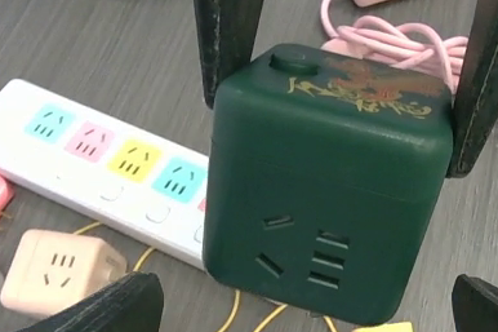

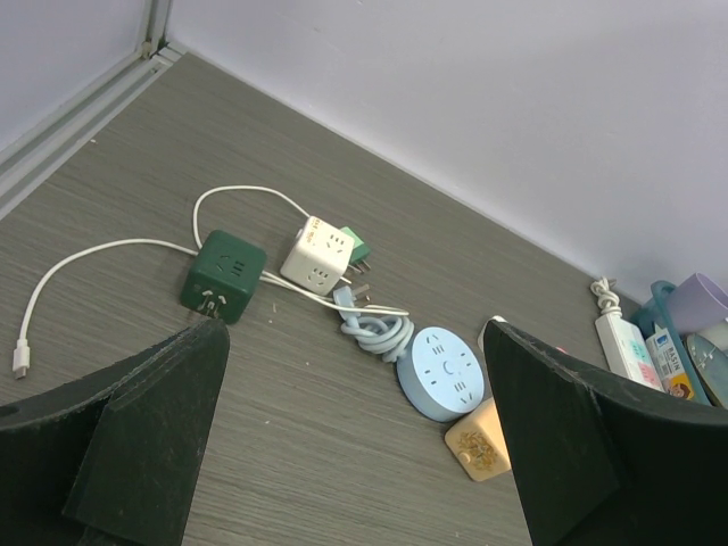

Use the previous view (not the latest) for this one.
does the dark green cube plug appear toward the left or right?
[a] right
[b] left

a

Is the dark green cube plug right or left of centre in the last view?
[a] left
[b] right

a

